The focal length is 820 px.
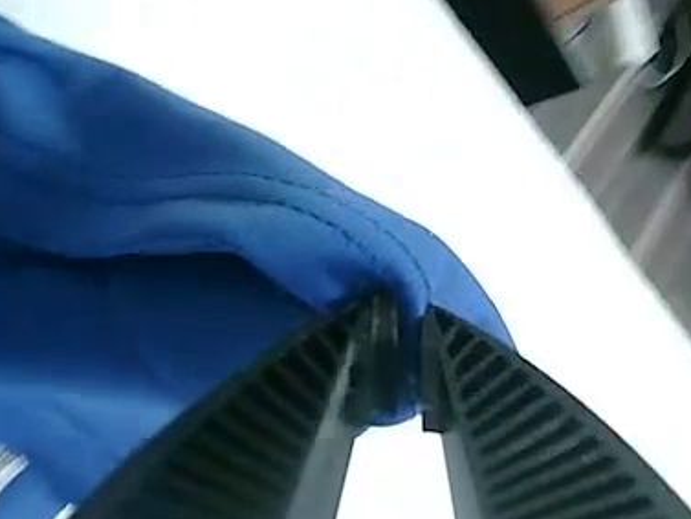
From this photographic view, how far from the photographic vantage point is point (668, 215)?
1.571 metres

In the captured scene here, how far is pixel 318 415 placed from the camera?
106mm

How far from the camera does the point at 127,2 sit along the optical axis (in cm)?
29.0

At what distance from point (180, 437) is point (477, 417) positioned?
36mm

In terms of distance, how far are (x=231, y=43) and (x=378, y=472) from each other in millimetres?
164

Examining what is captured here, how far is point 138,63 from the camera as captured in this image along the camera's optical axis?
0.943 feet

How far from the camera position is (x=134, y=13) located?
291 millimetres

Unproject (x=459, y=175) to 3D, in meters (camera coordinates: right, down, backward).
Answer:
(0.049, -0.036, -0.353)

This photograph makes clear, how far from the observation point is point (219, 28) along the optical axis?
307 mm

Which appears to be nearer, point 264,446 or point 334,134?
point 264,446

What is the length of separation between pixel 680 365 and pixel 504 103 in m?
0.161

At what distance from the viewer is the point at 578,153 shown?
147.1cm

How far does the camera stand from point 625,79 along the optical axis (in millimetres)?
1604

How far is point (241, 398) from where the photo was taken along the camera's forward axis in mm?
108

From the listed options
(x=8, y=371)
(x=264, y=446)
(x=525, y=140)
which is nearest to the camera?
(x=264, y=446)

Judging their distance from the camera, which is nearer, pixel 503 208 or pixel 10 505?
pixel 10 505

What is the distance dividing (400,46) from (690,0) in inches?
67.26

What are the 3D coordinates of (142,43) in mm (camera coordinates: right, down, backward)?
(-69, -74, -289)

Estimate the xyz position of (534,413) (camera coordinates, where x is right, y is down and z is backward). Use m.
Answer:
(0.024, 0.019, -0.103)

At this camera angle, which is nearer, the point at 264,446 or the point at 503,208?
the point at 264,446

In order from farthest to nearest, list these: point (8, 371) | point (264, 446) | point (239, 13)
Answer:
point (239, 13) > point (8, 371) > point (264, 446)

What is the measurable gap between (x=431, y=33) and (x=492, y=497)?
30.1cm
